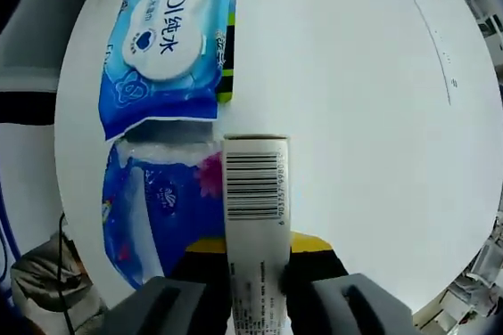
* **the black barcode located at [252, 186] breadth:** 21 mm
